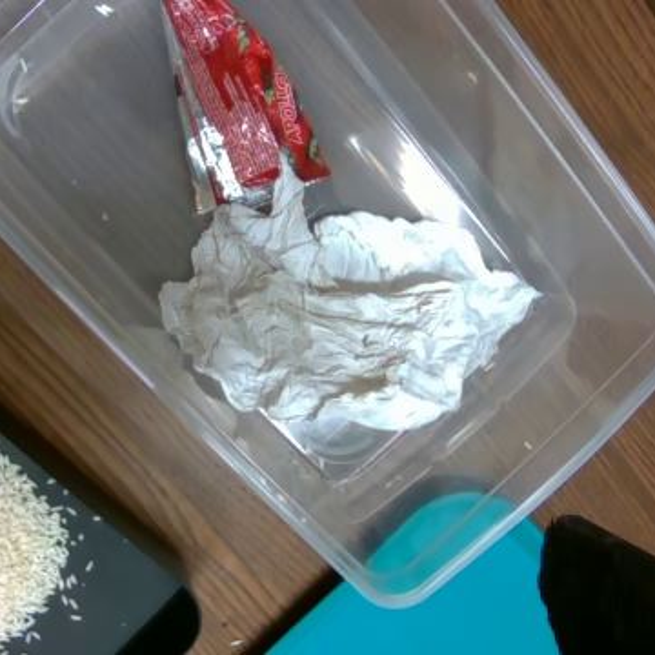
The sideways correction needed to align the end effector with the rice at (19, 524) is 13 cm left.
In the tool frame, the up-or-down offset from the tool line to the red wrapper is 4 cm up.
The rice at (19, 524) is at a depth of 32 cm.
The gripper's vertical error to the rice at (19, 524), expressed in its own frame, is 16 cm down.
